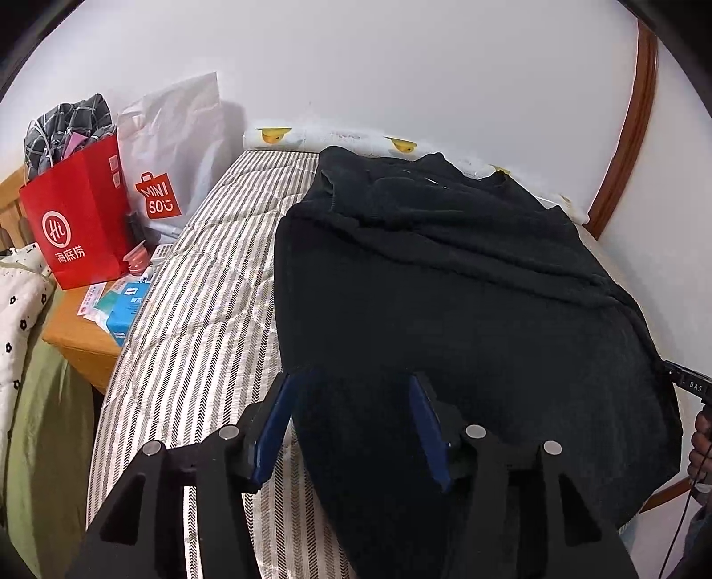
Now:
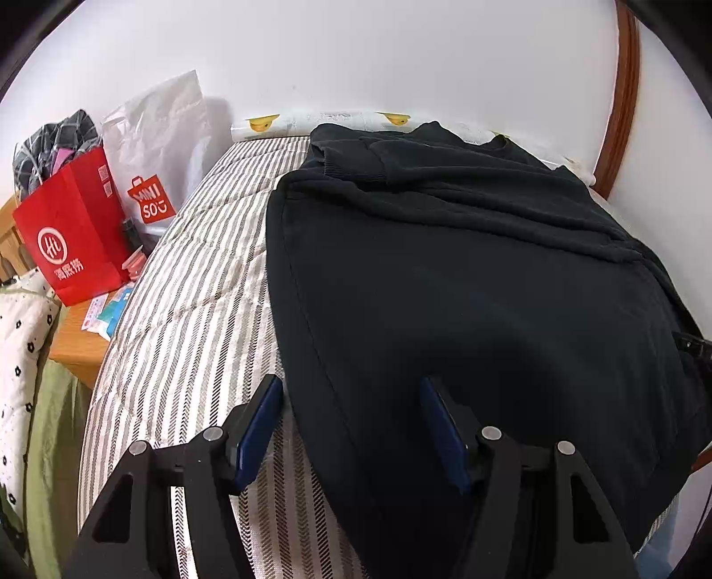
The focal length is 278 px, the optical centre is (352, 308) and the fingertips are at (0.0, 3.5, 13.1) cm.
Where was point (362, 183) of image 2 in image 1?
[363, 219]
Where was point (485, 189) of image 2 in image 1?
[474, 234]
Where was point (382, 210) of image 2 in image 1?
[380, 248]
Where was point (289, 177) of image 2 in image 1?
[297, 208]
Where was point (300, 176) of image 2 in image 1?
[307, 209]
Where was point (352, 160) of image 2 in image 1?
[356, 197]
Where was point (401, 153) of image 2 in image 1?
[400, 194]
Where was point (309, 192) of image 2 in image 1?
[314, 224]
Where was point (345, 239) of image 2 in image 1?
[344, 275]
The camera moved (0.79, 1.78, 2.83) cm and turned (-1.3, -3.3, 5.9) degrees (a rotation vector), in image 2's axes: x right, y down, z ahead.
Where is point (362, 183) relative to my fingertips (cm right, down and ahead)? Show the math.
Same point in image 1: (363, 219)
Lens distortion: too large to triangulate
Depth ~ 21.2 cm
Right of the camera ~ 0.8 cm
Down from the camera ~ -10.3 cm
From the fingertips = (right, down, depth) - fingertips = (0.8, -10.3, 21.2) - (0.0, 3.5, 13.1) = (0.8, -13.8, 8.1) cm
Would closing now pinch that exact spot? no
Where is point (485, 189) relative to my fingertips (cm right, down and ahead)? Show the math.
Same point in image 1: (474, 234)
Lens distortion: too large to triangulate
Depth ~ 23.8 cm
Right of the camera ~ 13.4 cm
Down from the camera ~ -12.0 cm
From the fingertips = (right, down, depth) - fingertips = (13.4, -12.0, 23.8) - (0.0, 3.5, 13.1) = (13.4, -15.5, 10.7) cm
Would closing now pinch that exact spot? no
